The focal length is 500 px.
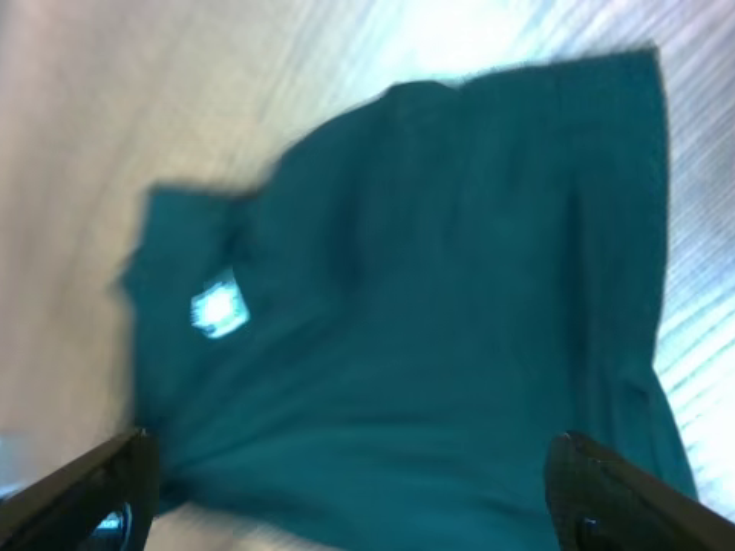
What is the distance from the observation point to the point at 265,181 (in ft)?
1.149

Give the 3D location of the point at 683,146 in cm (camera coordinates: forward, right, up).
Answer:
(25.3, 15.9, 6.5)

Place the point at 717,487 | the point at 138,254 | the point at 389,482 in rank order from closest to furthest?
the point at 717,487 < the point at 389,482 < the point at 138,254

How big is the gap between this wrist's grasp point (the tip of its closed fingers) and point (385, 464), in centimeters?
27.1

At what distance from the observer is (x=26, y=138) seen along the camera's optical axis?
43.7 cm

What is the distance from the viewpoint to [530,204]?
279 millimetres

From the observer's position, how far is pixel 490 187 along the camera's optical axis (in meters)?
0.285

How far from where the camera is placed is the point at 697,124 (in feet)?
0.816

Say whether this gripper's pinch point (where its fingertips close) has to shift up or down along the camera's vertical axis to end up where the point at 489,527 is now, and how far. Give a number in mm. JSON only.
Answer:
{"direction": "down", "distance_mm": 131}

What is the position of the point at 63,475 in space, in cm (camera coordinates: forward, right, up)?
(6.9, -4.4, -2.9)

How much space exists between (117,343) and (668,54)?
0.471 metres

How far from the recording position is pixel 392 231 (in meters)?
0.312

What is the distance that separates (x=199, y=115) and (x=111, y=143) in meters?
0.097

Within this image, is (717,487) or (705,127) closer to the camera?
(705,127)

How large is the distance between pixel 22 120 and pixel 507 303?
445 millimetres

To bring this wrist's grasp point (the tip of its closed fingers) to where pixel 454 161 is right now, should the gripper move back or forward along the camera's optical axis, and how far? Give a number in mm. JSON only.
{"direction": "forward", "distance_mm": 194}

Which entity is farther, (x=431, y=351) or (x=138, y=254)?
(x=138, y=254)

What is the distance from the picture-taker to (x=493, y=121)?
27.7 centimetres

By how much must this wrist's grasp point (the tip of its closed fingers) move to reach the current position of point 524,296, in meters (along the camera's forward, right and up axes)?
(0.199, 0.095, 0.022)

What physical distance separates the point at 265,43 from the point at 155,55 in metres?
0.097

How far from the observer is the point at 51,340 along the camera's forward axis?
49.7 centimetres

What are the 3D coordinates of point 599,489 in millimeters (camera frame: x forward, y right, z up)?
(77, 35, -33)

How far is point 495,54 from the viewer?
27.5 centimetres

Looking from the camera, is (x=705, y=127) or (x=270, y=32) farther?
(x=270, y=32)

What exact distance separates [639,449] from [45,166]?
1.683 feet

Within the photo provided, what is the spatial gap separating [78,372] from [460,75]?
1.497 feet

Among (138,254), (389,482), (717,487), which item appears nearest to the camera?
(717,487)
